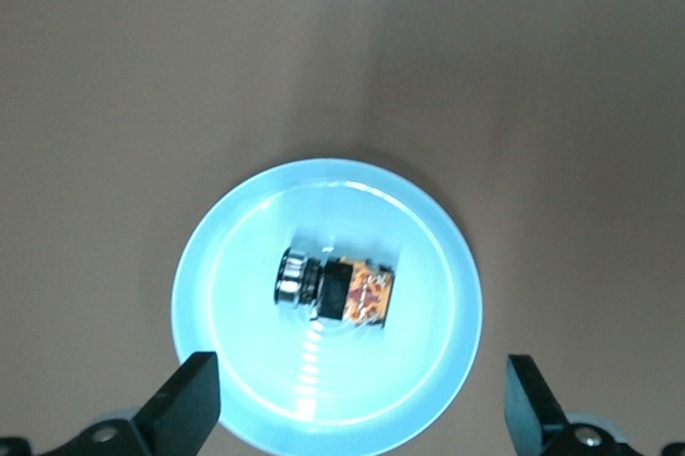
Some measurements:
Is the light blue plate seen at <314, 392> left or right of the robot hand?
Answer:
Left, that's it.
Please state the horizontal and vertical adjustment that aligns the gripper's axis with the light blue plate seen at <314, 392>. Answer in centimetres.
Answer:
The gripper should go 3.9 centimetres left and 7.4 centimetres down.
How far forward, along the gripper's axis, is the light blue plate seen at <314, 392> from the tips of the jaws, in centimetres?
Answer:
Looks like 13.8 centimetres.
